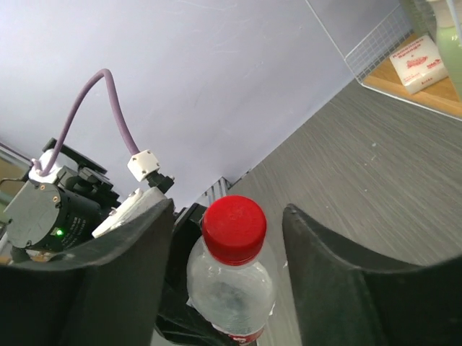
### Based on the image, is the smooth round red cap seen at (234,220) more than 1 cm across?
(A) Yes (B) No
(A) Yes

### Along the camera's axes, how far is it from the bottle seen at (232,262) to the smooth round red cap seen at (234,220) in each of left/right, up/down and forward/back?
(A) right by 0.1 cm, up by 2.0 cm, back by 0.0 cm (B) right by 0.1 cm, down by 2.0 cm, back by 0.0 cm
(A) right by 0.1 cm, up by 2.0 cm, back by 0.0 cm

